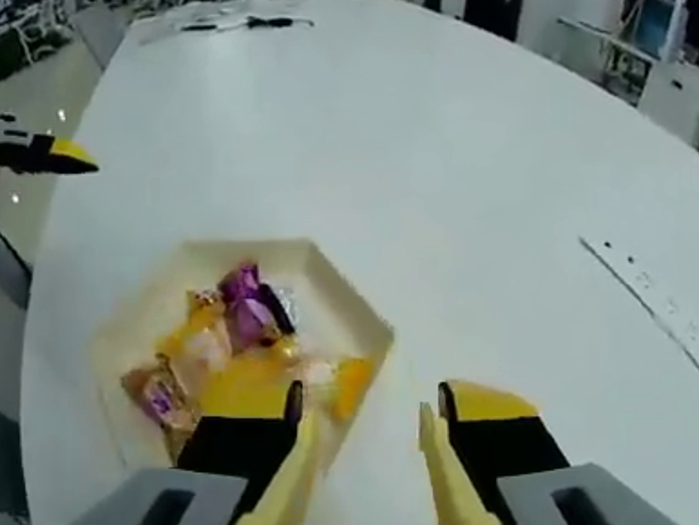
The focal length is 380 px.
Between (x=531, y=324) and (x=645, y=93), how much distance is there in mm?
2148

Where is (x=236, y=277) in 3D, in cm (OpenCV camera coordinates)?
(-8.8, 1.3, 28.9)

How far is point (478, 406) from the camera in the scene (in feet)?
0.285

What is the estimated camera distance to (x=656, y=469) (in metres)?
0.195

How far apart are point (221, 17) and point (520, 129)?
101.3 cm

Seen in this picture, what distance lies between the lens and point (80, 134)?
19.70 inches

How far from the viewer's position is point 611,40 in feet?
5.174

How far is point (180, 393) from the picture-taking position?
226mm

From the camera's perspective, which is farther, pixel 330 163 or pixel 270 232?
pixel 330 163

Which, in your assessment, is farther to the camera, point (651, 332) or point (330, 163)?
point (330, 163)

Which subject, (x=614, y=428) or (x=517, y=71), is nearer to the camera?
(x=614, y=428)

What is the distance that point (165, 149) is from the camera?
468 millimetres

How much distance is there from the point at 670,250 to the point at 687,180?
0.281m

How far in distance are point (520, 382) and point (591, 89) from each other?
865 mm

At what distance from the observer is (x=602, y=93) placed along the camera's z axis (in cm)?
75.2

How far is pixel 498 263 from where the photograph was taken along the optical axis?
1.143ft

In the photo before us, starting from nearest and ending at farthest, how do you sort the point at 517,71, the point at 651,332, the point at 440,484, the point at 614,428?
the point at 440,484 < the point at 614,428 < the point at 651,332 < the point at 517,71

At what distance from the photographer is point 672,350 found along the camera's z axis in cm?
26.8

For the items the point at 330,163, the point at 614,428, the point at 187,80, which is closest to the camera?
the point at 614,428

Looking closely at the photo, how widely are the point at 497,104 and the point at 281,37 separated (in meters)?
0.599

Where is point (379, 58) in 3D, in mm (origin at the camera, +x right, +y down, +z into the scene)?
(62, -444, 752)

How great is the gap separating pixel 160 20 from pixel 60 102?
8.374ft

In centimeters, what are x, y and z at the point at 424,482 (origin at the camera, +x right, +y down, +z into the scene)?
(4.5, 14.4, 21.5)
